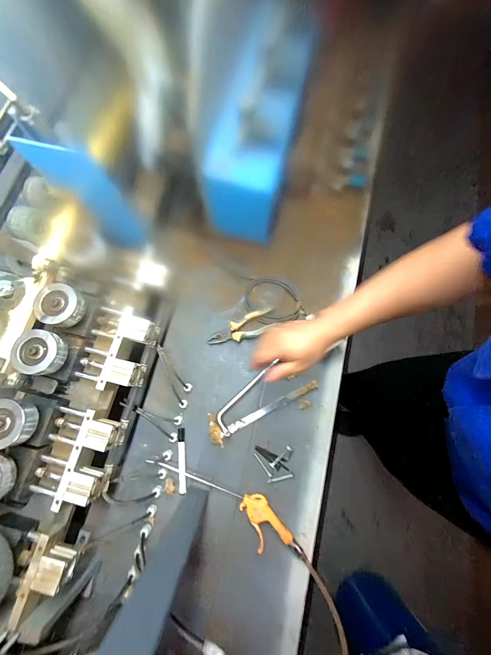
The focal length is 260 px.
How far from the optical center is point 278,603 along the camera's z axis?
22.31 inches

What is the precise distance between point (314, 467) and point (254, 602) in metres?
0.303

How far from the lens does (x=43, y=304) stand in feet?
1.435

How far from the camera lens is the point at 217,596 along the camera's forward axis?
21.22 inches

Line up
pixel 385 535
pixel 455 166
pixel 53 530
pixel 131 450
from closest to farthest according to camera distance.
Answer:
1. pixel 53 530
2. pixel 131 450
3. pixel 455 166
4. pixel 385 535

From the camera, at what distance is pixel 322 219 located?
0.834 meters

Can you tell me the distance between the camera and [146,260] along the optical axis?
59.9cm

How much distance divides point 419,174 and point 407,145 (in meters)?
0.155

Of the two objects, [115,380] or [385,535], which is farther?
[385,535]

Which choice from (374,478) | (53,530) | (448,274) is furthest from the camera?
(374,478)

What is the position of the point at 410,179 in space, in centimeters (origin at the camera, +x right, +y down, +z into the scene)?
(62.8, -56.5, 97.8)

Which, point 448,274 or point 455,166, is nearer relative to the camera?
point 448,274

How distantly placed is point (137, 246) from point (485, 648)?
57.10 inches

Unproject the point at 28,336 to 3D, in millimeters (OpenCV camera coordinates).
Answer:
(-360, 15, 426)

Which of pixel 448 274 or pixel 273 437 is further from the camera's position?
pixel 273 437

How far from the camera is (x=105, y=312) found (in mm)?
532

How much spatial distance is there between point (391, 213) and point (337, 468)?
1192 millimetres

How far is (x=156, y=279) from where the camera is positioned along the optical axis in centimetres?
61.9

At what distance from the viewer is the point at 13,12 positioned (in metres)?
0.367

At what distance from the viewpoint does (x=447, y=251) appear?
0.328 m

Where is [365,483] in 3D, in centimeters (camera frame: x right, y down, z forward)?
(55.1, 71.5, 117.9)

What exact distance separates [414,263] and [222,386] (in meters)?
0.473

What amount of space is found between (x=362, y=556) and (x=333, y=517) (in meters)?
0.150
